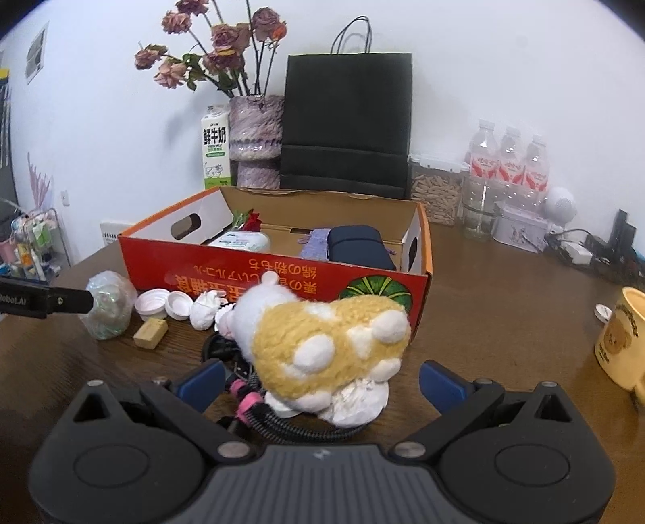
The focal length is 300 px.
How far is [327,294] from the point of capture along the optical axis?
0.25 metres

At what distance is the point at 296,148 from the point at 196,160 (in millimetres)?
396

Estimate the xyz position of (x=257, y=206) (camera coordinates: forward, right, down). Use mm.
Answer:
(471, -109, -138)

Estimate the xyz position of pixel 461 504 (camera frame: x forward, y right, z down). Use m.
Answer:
(0.038, 0.024, 0.037)

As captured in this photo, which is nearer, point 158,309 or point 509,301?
point 158,309

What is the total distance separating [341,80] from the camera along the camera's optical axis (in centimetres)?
46.4

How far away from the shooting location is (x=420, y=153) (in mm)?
585

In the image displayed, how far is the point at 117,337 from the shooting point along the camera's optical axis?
9.66 inches

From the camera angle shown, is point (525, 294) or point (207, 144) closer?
point (525, 294)

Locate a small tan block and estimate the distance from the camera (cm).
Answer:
(150, 333), 23.8 cm

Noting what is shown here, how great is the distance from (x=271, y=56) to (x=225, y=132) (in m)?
0.22

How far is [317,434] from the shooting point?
0.16 m

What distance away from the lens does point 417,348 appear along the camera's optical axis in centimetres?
25.5

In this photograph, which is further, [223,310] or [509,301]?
[509,301]

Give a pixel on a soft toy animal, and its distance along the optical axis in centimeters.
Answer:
[323, 335], 15.6 centimeters

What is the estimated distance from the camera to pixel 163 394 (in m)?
0.08

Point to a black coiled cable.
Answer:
(296,434)

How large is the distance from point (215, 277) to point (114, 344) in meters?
0.12

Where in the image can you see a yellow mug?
(623, 343)

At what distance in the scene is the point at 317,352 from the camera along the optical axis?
0.497ft

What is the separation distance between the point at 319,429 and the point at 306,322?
0.237 ft
